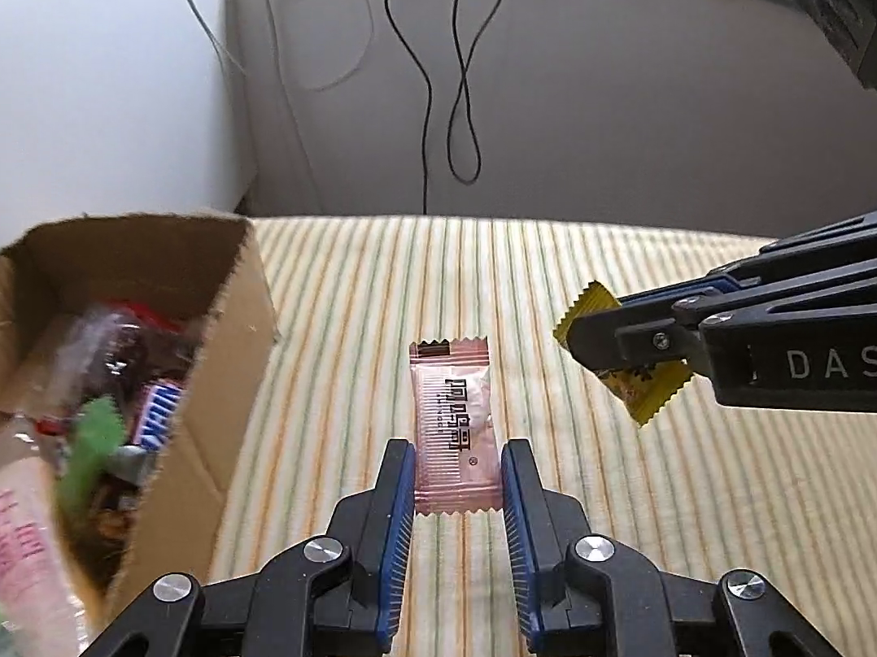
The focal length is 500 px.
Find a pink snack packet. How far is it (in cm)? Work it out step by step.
Position in the image: (454, 427)
Edge pixels: (414, 428), (493, 423)
Size in the image = sqrt((493 - 414)^2 + (428 - 423)^2) = 79 px
True size: about 2.0 cm
Depth = focal length * true size / size in the image = 500 * 2.0 / 79 = 12.7 cm
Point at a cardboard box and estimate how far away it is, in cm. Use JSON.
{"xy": [223, 372], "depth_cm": 16.3}
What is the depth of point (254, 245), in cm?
19.5
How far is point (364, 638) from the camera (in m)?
0.067
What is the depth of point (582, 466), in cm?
19.2
